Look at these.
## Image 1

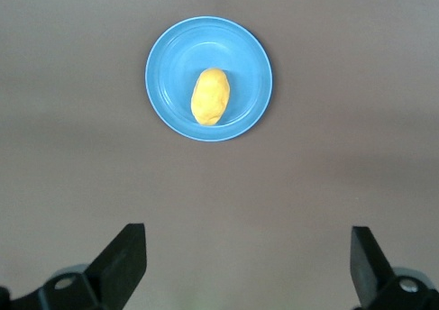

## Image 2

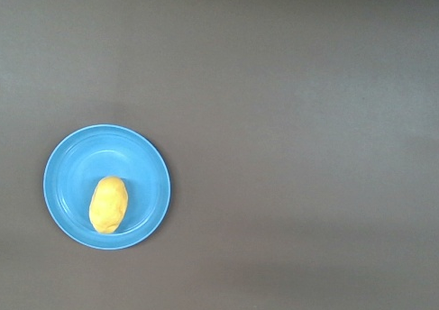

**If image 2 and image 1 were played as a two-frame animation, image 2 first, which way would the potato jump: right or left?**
right

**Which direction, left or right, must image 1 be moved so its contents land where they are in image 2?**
left

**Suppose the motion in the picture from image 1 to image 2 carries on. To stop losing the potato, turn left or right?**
left

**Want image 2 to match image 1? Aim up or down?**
down

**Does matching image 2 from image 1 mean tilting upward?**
yes

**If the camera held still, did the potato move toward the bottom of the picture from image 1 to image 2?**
yes

